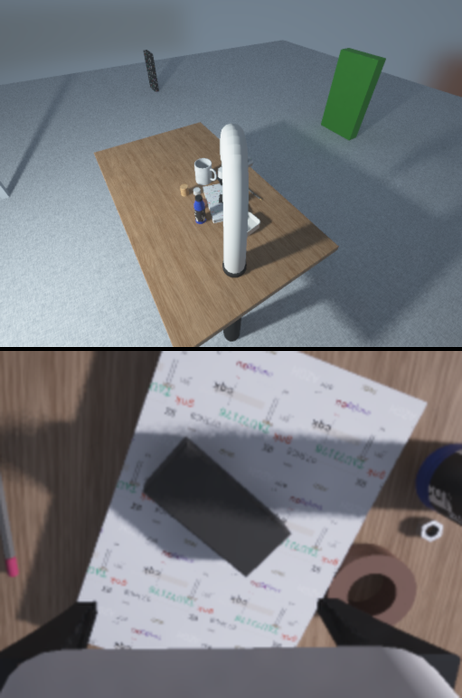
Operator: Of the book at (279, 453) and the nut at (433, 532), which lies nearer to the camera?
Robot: the book
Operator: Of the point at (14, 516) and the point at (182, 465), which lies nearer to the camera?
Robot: the point at (182, 465)
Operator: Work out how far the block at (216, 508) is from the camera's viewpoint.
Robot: approx. 23.9 cm
